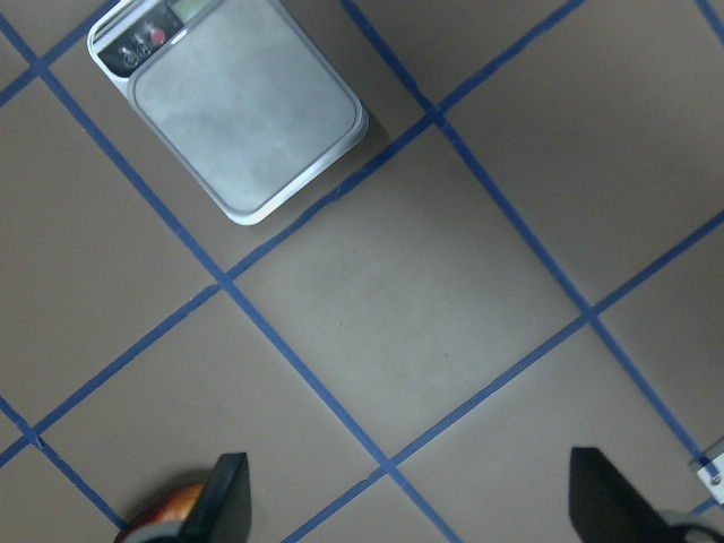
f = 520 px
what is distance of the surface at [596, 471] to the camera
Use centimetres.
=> 12.9 centimetres
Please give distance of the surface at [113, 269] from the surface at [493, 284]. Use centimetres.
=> 34.4 centimetres
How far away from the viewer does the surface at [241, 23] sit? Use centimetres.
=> 40.7 centimetres
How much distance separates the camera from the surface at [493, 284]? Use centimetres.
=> 48.2 centimetres
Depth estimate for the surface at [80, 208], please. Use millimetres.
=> 461 millimetres
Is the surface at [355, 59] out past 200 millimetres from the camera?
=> yes
